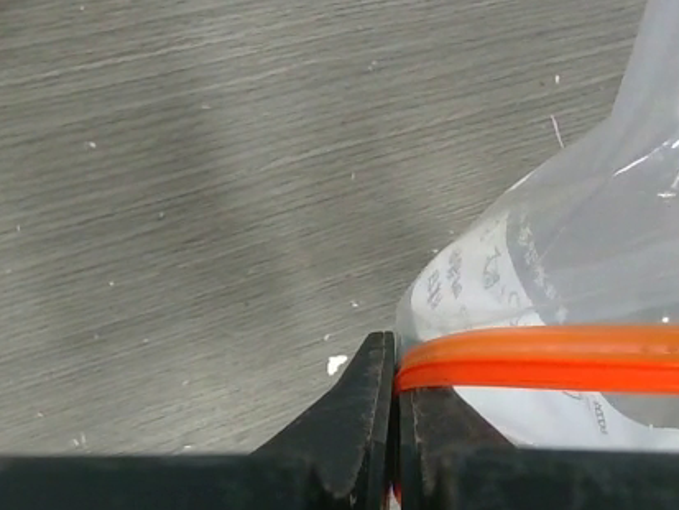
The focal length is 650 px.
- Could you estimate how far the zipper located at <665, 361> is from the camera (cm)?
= 10.3
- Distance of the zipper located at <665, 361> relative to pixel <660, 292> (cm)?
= 25.1
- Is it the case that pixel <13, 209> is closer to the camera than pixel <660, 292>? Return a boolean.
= True
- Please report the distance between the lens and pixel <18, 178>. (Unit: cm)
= 24.7
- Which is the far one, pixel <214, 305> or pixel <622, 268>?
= pixel <622, 268>
